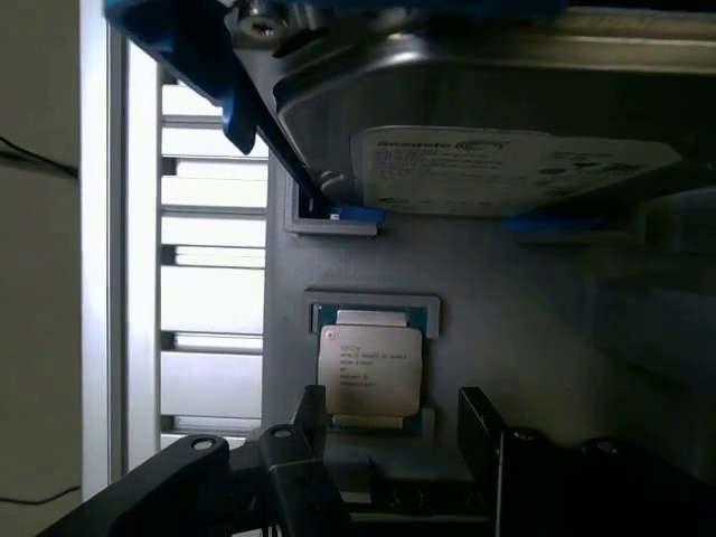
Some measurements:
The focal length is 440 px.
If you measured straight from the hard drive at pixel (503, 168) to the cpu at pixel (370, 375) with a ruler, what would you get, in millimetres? About 108mm, straight-line.
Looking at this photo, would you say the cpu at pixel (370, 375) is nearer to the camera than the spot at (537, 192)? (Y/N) N.
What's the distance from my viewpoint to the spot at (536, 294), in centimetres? 18.9cm or so.
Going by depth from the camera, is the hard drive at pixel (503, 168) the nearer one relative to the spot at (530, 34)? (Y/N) N.
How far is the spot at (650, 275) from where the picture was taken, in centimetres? Maybe 18.6cm.
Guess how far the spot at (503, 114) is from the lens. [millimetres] Roughly 60mm.
